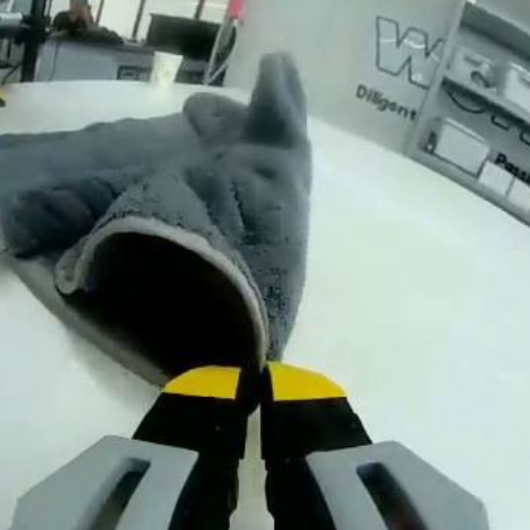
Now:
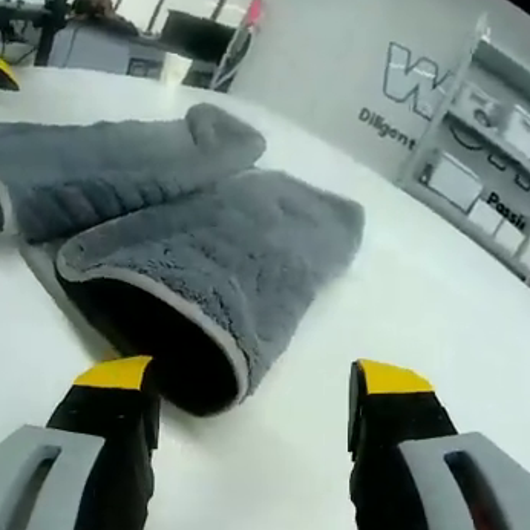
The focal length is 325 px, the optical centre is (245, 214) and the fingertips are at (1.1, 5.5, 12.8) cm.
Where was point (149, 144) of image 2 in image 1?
[147, 139]
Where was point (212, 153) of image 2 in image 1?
[216, 141]
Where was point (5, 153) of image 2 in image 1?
out of view
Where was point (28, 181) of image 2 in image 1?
[12, 189]
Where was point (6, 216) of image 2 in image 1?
out of view
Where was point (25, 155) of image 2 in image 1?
[12, 166]
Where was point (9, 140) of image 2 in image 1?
out of view
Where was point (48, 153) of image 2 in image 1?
[37, 161]
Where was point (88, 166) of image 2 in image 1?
[80, 167]
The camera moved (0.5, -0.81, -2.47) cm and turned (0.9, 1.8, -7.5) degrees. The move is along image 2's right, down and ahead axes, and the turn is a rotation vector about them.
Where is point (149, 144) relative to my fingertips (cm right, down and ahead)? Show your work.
Match in image 1: (147, 139)
Lens distortion: too large to triangulate
Estimated depth ≈ 30.4 cm
Right of the camera ≈ -9.4 cm
Down from the camera ≈ -6.9 cm
From the fingertips = (right, down, depth) - fingertips = (-9.4, -6.9, 30.4) - (1.1, 5.5, 12.8) = (-10.5, -12.4, 17.6) cm
Would the fingertips close on that exact spot? no
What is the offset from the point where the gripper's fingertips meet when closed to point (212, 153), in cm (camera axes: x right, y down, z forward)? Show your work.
Match in image 1: (216, 141)
Lens distortion: too large to triangulate
Estimated depth ≈ 33.9 cm
Right of the camera = (x - centre x) × depth / focal length = (212 - 245) × 33.9 / 325 = -3.4 cm
Down from the camera = (y - centre y) × depth / focal length = (153 - 214) × 33.9 / 325 = -6.4 cm
From the fingertips = (right, down, depth) - fingertips = (-3.4, -6.4, 33.9) - (1.1, 5.5, 12.8) = (-4.5, -11.9, 21.1) cm
Would the fingertips close on that exact spot? no
